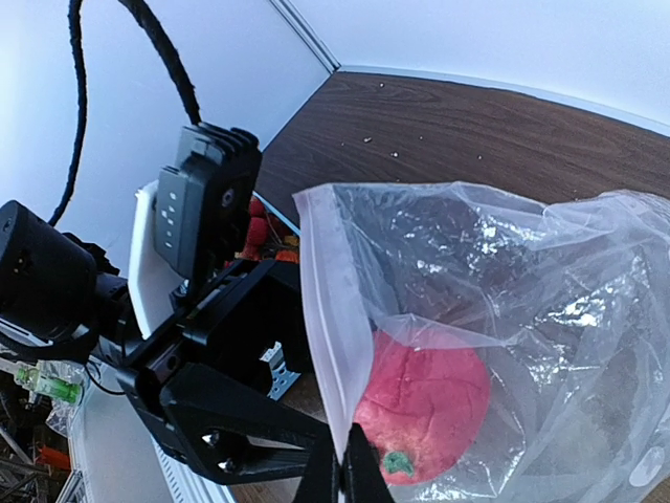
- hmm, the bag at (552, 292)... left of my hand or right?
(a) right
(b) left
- (a)
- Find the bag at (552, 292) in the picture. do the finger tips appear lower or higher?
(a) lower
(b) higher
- (a)
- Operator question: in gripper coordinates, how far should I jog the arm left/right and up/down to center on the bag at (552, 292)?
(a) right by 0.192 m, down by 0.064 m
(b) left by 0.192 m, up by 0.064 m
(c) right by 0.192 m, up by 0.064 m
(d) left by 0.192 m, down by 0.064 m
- (a)
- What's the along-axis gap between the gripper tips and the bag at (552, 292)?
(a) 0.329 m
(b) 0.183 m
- (b)
